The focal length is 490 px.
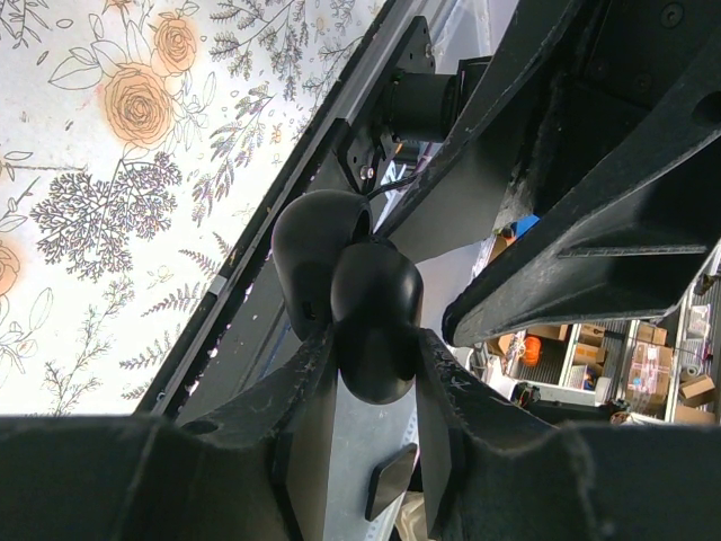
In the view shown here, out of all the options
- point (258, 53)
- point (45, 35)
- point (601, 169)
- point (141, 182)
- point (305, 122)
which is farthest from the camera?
point (305, 122)

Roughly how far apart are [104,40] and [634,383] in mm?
3981

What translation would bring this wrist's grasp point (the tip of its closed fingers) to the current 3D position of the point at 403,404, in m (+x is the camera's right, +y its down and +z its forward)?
(0.059, 0.173, 0.547)

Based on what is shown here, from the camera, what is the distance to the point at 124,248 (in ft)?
0.861

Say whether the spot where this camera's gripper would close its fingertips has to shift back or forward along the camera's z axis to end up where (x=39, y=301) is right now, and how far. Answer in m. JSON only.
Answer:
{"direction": "forward", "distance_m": 0.081}

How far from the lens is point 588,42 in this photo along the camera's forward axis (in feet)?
0.470

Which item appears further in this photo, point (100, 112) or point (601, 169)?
point (100, 112)

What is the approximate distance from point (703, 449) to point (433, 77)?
1.495 ft

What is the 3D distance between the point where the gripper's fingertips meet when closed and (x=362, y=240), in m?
0.036

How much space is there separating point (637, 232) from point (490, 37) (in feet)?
2.258

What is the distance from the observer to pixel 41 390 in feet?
0.779

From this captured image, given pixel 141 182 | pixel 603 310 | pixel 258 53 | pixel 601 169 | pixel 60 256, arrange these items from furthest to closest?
1. pixel 258 53
2. pixel 141 182
3. pixel 60 256
4. pixel 603 310
5. pixel 601 169

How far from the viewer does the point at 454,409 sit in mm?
82

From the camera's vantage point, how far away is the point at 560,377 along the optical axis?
370.8cm

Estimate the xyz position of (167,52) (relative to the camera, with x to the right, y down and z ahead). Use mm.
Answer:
(-102, -116, 261)

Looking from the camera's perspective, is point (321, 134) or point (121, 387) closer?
point (121, 387)

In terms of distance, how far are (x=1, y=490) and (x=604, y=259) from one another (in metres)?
0.143

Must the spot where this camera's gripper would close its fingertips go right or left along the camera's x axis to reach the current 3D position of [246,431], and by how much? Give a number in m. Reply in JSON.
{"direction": "left", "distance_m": 0.021}

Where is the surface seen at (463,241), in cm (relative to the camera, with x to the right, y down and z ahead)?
(3.5, -1.0, 16.3)

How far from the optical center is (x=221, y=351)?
0.343 meters

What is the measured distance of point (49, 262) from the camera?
0.230 m

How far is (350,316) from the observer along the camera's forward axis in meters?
0.118

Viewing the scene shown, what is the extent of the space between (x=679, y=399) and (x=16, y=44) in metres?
4.072

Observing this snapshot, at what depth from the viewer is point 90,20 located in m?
0.225

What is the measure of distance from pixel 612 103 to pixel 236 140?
0.234 meters

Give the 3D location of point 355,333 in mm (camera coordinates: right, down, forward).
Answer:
(-1, 16, 120)

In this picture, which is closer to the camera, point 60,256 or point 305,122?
point 60,256
